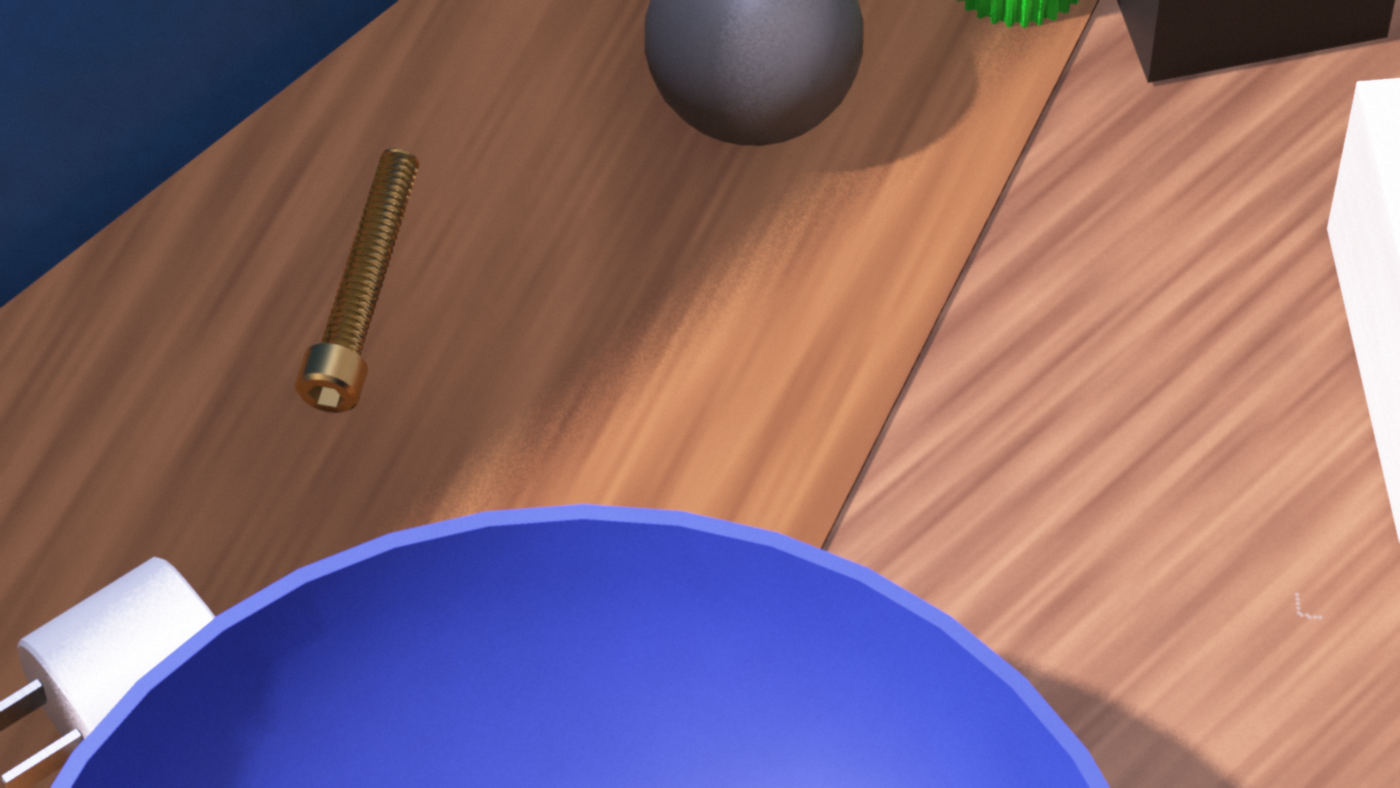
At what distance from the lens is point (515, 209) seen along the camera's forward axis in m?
0.820

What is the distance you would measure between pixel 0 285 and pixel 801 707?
185 millimetres

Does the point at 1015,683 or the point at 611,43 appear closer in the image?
the point at 1015,683

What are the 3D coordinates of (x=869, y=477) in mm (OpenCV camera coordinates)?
(32, 16, 787)

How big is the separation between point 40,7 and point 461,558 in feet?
0.427

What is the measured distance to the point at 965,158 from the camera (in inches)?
32.56

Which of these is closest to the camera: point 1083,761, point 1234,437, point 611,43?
point 1083,761

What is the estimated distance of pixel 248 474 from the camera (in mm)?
786

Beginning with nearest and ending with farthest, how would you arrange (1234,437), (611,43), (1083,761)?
(1083,761) → (1234,437) → (611,43)

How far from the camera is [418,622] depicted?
0.726 m

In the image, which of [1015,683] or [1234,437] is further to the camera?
[1234,437]

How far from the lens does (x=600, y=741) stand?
2.412ft

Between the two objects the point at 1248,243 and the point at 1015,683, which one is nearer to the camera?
the point at 1015,683

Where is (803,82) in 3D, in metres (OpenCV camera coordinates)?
(0.020, -0.059, 0.801)

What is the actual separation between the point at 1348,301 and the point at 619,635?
0.167 metres

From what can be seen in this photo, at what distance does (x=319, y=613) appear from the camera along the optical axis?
71.7cm

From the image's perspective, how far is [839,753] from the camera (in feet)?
2.382

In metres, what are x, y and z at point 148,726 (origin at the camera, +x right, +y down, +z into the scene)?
(-0.092, 0.056, 0.703)

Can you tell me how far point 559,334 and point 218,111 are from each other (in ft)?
0.273

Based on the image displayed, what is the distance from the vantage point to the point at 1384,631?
768 mm

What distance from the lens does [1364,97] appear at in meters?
0.777

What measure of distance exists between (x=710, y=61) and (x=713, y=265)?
0.134ft

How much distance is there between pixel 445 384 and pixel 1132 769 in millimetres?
150
